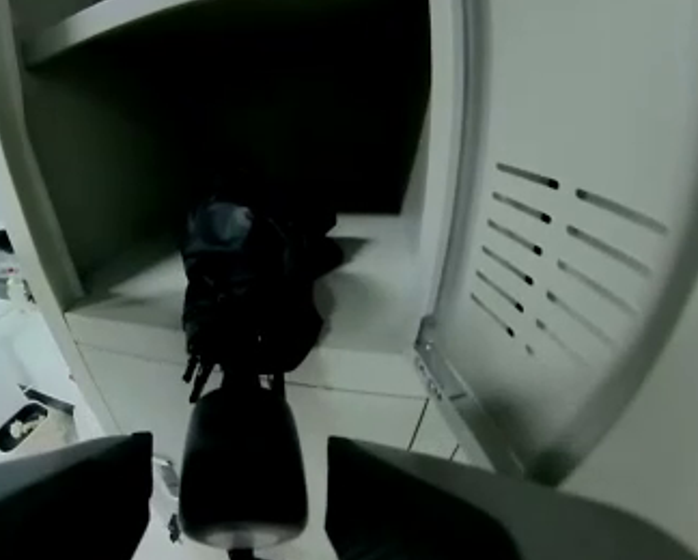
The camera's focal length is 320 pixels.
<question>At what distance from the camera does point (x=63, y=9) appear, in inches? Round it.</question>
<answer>Roughly 6 in</answer>
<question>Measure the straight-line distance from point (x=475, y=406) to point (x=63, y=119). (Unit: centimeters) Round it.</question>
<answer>Roughly 34 cm</answer>
